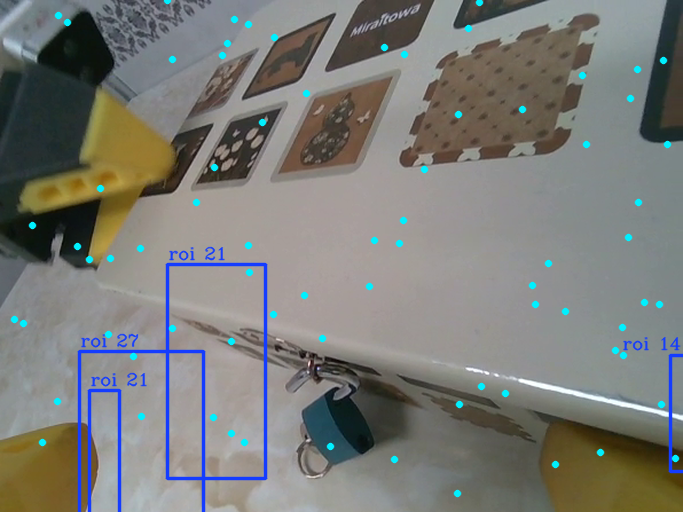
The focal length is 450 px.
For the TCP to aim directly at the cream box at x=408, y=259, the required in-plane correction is two centimetres right and three centimetres up.
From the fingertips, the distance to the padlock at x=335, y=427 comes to seven centimetres.
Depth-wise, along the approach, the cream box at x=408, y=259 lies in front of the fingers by two centimetres.
